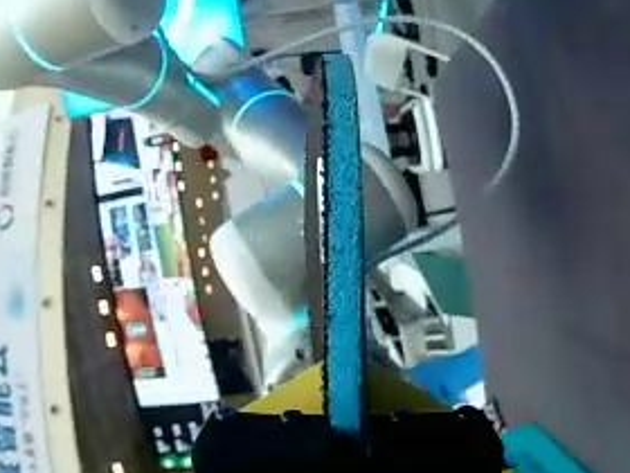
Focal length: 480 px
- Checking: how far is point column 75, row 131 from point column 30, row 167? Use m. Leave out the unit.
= 0.98
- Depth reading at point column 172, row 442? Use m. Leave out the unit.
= 7.67
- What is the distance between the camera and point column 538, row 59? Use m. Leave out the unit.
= 0.47
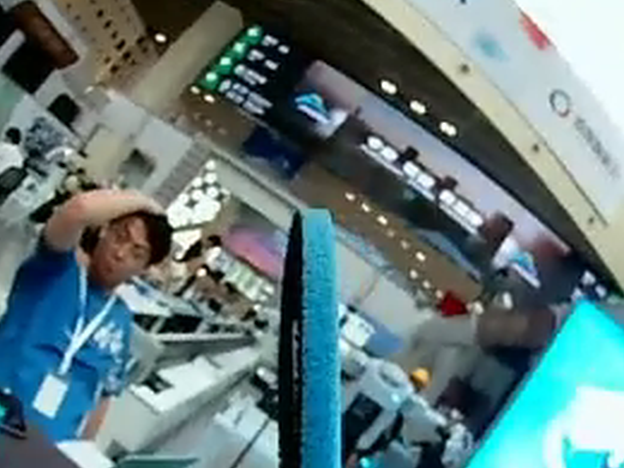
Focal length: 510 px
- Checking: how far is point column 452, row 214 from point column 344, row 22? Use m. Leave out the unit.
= 3.42
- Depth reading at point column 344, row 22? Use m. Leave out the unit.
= 7.52
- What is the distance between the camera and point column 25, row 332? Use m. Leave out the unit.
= 1.20
